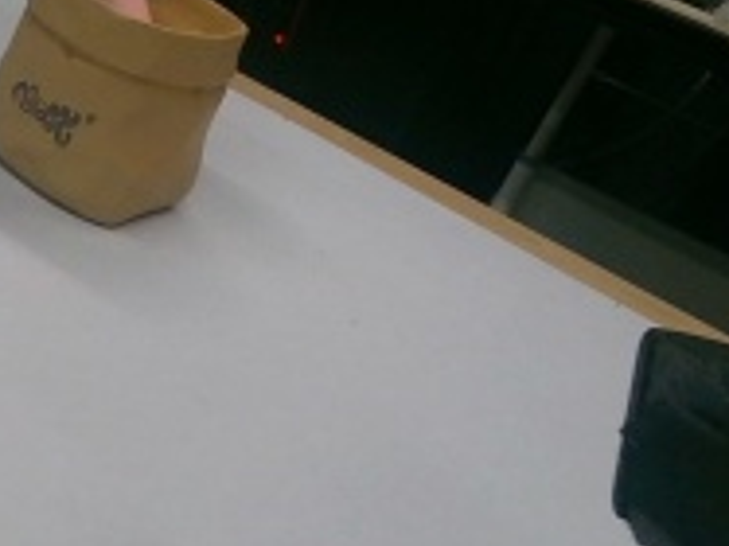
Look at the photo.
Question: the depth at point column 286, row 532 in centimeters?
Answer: 21.3 cm

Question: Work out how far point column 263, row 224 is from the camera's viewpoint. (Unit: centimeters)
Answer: 36.0 cm

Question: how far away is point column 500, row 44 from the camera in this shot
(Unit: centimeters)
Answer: 171.8 cm

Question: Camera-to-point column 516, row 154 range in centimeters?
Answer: 175.8 cm

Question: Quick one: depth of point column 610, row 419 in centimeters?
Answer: 34.0 cm

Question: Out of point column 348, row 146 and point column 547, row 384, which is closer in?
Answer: point column 547, row 384

